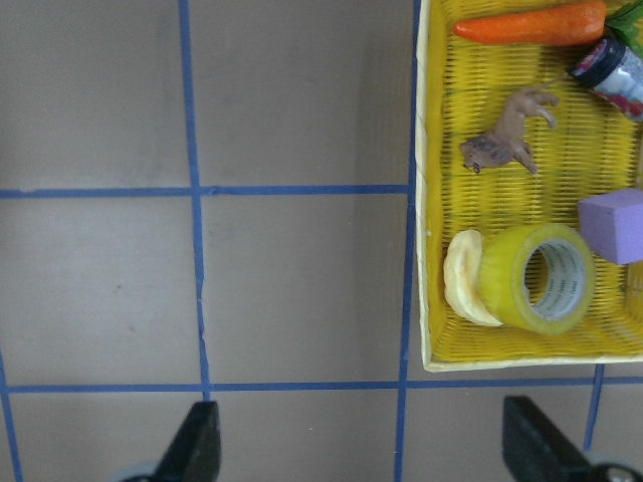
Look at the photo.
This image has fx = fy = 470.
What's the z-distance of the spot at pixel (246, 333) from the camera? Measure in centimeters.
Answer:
approx. 54.5 centimeters
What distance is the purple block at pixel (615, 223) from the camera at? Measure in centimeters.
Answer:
approx. 45.6 centimeters
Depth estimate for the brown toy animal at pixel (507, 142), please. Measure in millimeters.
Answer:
approx. 460 millimeters
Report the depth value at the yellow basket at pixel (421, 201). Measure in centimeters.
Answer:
approx. 44.1 centimeters
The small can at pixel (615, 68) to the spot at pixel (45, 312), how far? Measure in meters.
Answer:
approx. 0.646 meters
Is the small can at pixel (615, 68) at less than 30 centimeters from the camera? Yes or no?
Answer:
no
